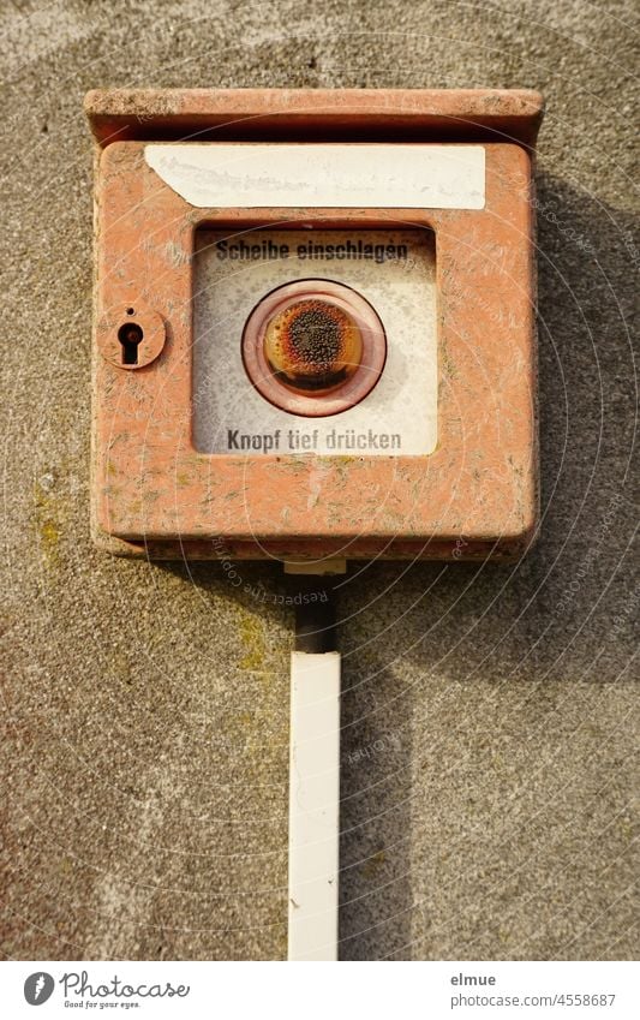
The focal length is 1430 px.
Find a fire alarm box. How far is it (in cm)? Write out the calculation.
Pixel: (316, 324)
Edge pixels: (305, 90), (323, 555)
Size in the image = √((323 - 305)² + (555 - 90)²) = 465 px
True size ≈ 13.3 cm
Depth = focal length · true size / size in the image = 1430 · 13.3 / 465 = 40.9 cm
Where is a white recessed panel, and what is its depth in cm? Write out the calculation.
Pixel: (304, 260)
Edge pixels: (193, 336), (436, 344)
Size in the image = √((436 - 193)² + (344 - 336)²) = 243 px
True size ≈ 7.1 cm
Depth = focal length · true size / size in the image = 1430 · 7.1 / 243 = 41.8 cm
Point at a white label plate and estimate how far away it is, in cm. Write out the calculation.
Pixel: (322, 173)
Edge pixels: (147, 161), (483, 178)
Size in the image = √((483 - 147)² + (178 - 161)²) = 336 px
True size ≈ 9.6 cm
Depth = focal length · true size / size in the image = 1430 · 9.6 / 336 = 40.9 cm
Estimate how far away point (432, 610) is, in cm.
46.5
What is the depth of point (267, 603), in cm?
46.4
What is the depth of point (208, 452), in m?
0.412
